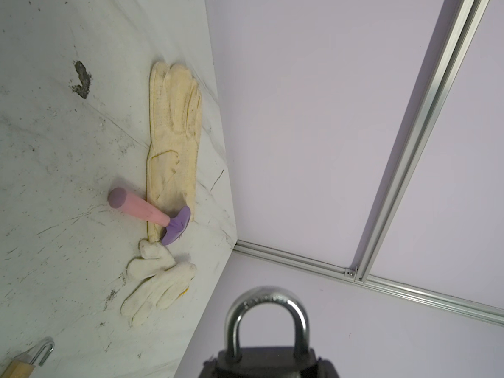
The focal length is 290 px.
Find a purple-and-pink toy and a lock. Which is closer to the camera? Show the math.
Purple-and-pink toy: at (122, 200), depth ~ 34.4 cm
Lock: at (267, 376), depth ~ 8.9 cm
Comparison: 8.9 < 34.4
Closer to the camera: lock
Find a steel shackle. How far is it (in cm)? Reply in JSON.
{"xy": [267, 293], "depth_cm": 9.8}
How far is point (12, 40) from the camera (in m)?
0.223
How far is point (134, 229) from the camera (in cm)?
40.9
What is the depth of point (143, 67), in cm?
36.1
